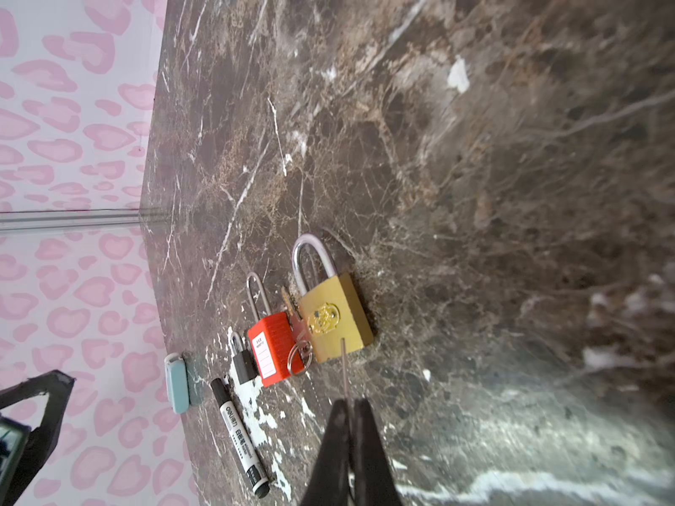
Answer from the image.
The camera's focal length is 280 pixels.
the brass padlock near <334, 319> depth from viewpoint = 0.16m.
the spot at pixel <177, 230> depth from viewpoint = 0.46m.
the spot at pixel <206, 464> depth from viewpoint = 0.54m.
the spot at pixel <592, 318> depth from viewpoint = 0.08m.
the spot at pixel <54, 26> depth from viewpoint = 0.38m.
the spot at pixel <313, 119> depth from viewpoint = 0.17m.
